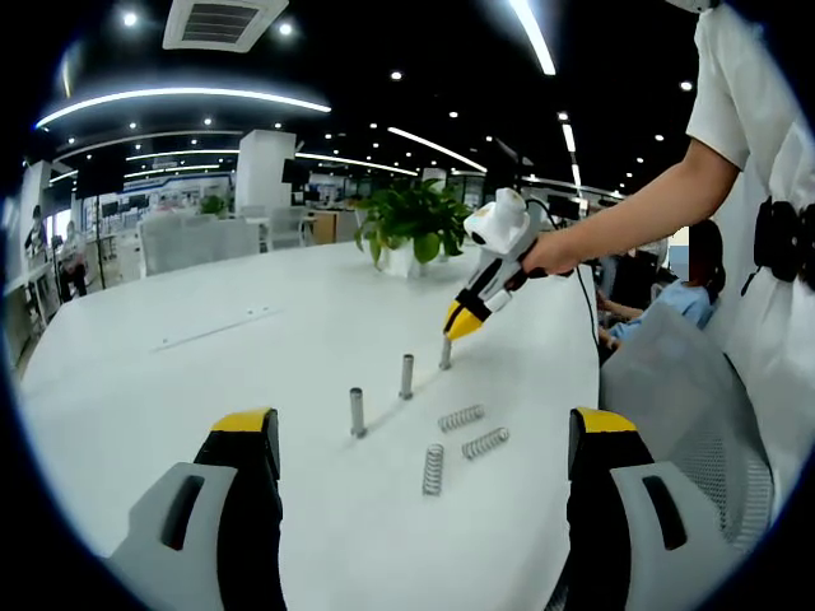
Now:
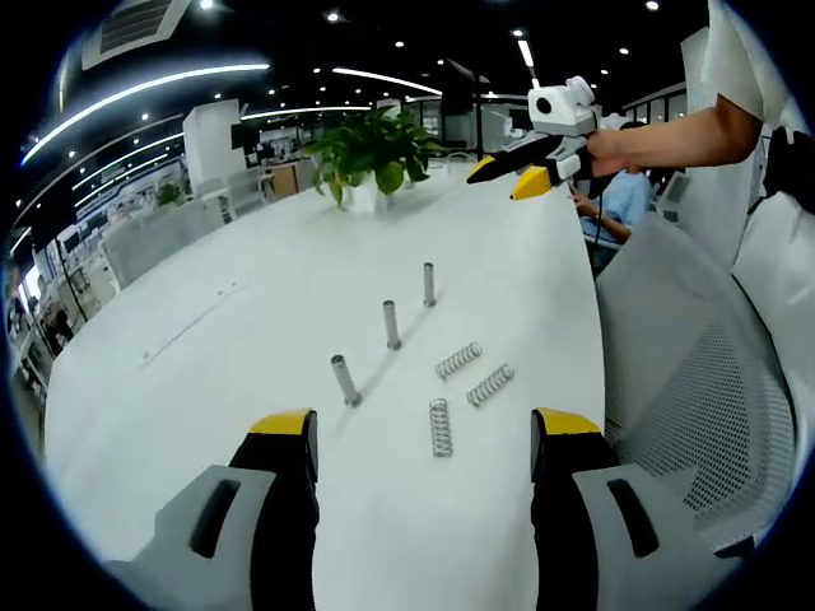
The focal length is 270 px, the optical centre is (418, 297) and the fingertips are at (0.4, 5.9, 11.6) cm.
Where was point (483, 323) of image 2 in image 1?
[490, 391]
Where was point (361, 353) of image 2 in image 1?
[375, 393]
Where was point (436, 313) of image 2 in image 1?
[449, 376]
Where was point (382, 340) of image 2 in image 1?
[396, 388]
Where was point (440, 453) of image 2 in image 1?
[429, 491]
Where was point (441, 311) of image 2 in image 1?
[454, 374]
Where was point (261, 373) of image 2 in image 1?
[277, 390]
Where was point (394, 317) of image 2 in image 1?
[411, 370]
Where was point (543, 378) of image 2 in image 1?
[533, 446]
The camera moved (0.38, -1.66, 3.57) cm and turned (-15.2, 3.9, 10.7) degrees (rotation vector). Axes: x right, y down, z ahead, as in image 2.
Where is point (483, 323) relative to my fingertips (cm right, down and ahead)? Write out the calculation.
Match in image 1: (490, 391)
Lens distortion: too large to triangulate
Depth by eye ~ 32.2 cm
Right of the camera ~ 7.9 cm
Down from the camera ~ 3.3 cm
From the fingertips = (right, down, depth) - fingertips = (7.9, 3.3, 32.2) - (0.4, 5.9, 11.6) = (7.5, -2.6, 20.6) cm
Is that point where the fingertips would close? no
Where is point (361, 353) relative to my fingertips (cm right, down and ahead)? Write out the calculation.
Match in image 1: (375, 393)
Lens distortion: too large to triangulate
Depth by eye ~ 28.9 cm
Right of the camera ~ -6.4 cm
Down from the camera ~ 6.2 cm
From the fingertips = (right, down, depth) - fingertips = (-6.4, 6.2, 28.9) - (0.4, 5.9, 11.6) = (-6.8, 0.3, 17.3) cm
Is that point where the fingertips would close? no
